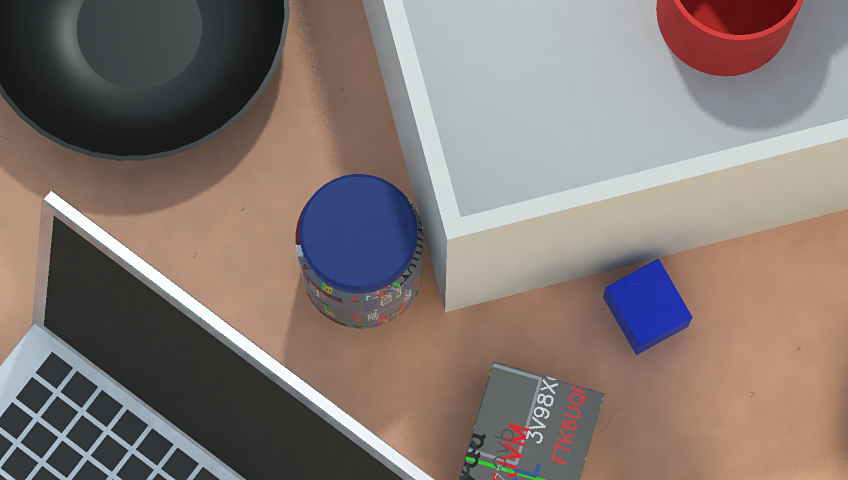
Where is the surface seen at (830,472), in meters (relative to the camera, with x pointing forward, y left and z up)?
(1.855, -0.242, -0.138)

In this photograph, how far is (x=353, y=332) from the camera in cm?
187.2

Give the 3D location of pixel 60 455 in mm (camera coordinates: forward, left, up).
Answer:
(1845, 215, -127)

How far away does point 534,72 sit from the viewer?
1.901 meters

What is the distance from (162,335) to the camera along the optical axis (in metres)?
1.734

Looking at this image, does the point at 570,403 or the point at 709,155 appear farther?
the point at 570,403

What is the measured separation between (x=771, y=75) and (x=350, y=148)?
0.854 ft

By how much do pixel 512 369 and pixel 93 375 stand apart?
0.818 feet

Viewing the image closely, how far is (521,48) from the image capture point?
1904 mm

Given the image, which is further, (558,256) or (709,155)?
(558,256)

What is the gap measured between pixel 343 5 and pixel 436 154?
0.883 feet

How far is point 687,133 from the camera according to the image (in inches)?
74.54

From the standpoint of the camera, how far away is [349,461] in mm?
1700

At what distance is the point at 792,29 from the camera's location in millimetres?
1906

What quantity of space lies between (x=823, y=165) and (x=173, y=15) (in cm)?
42.6

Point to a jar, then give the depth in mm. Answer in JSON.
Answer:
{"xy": [360, 251], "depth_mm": 1762}

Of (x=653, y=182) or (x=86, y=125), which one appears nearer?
(x=653, y=182)

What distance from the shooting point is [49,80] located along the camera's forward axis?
1.890 metres
